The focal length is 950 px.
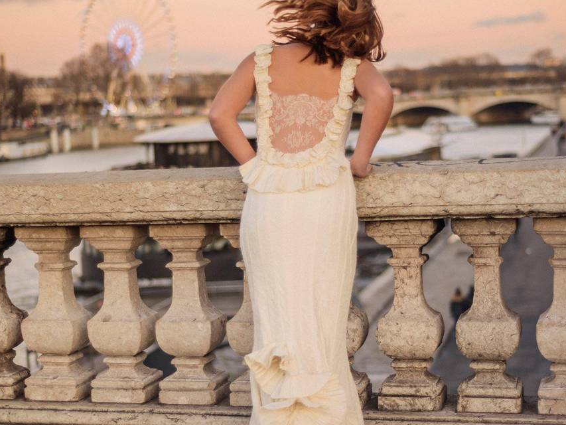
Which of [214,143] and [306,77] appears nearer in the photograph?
[306,77]

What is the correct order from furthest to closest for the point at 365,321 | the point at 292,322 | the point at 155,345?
the point at 155,345 → the point at 365,321 → the point at 292,322

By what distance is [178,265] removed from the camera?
3676 mm

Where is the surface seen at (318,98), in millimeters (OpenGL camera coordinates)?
(115, 367, -3060)

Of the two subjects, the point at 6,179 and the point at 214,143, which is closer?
the point at 6,179

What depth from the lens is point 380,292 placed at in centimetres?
1898

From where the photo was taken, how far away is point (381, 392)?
355 centimetres

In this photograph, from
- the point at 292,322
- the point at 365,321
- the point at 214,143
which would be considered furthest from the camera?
the point at 214,143

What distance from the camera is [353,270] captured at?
3125 mm

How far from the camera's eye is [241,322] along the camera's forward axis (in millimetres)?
3627

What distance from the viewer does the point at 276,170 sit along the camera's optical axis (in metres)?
3.01

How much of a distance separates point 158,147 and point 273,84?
29.3 metres

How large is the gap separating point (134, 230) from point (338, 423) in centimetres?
116

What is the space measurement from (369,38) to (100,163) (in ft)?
238

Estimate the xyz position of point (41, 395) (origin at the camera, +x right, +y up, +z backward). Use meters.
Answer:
(-0.98, -0.74, -3.84)

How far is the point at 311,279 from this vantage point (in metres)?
2.98

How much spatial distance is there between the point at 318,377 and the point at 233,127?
865 mm

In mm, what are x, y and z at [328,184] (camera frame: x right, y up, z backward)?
(143, 86, -2962)

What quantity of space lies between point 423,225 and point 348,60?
2.29 feet

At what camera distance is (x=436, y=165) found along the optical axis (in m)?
3.40

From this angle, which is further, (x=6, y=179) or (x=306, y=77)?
(x=6, y=179)

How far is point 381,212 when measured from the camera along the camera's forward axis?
3.35 m

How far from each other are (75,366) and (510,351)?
173 cm
